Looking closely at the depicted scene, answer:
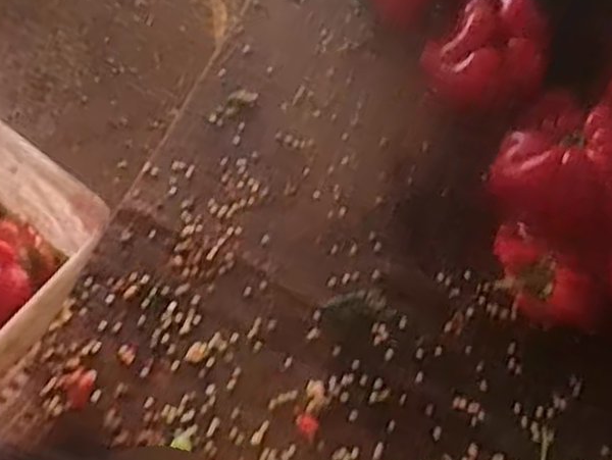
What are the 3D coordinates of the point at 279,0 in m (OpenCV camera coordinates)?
(-0.023, -0.209, 0.711)

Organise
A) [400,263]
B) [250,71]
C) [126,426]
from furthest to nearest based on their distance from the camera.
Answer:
[250,71] → [400,263] → [126,426]

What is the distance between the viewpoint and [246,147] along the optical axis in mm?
644

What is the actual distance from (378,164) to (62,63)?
0.738 m

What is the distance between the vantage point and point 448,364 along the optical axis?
0.559m

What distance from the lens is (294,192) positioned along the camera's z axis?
24.56 inches

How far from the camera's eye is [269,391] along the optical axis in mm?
551

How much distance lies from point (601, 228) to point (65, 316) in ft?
1.325

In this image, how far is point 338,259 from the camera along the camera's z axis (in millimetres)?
595

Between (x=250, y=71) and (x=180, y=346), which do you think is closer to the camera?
(x=180, y=346)

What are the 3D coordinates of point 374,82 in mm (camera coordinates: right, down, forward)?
(60, -128, 673)

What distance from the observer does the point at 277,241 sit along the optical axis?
60.2 cm

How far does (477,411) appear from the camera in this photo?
54.5 centimetres

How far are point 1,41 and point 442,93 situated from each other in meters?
0.878

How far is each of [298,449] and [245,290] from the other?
4.91 inches

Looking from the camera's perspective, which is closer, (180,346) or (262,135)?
(180,346)

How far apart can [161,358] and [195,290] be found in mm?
57

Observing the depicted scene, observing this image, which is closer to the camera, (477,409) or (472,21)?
(477,409)

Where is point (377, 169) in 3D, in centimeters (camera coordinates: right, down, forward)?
(5.9, -4.9, 63.2)

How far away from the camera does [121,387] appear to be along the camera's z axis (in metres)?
0.551

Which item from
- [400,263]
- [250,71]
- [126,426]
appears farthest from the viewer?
[250,71]

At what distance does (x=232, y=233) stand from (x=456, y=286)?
0.584 ft

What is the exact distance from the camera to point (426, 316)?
0.574m
